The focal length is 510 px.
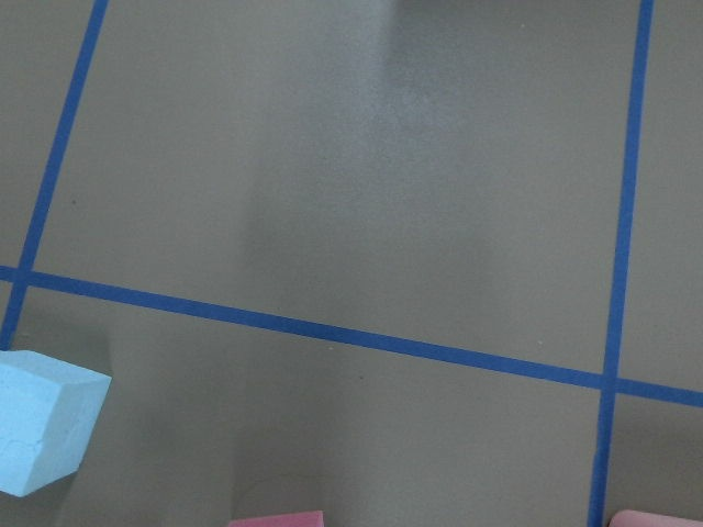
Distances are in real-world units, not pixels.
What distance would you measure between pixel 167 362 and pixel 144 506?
92mm

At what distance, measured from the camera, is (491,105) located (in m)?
0.37

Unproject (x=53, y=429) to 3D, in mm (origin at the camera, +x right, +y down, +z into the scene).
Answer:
(-167, 94, 282)

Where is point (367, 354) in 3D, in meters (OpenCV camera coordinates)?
(0.011, 0.062, 0.341)

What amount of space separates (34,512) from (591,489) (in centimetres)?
36.1

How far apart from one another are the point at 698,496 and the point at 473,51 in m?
0.34

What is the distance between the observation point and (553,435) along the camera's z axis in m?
0.34

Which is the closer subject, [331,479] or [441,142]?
[331,479]

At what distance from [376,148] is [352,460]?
8.40 inches

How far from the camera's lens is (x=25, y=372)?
279mm

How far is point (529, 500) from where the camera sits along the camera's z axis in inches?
12.95

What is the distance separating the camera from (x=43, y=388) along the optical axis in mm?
277

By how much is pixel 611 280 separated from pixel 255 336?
24.7 centimetres

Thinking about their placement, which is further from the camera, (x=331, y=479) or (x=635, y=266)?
(x=635, y=266)

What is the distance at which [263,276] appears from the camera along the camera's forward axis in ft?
1.14

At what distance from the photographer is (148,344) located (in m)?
0.34

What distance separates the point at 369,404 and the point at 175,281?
15.6 cm

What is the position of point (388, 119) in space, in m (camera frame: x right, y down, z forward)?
(0.026, -0.103, 0.364)

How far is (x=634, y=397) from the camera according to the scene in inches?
13.34

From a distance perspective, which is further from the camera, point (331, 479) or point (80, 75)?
point (80, 75)

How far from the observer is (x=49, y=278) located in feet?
1.13
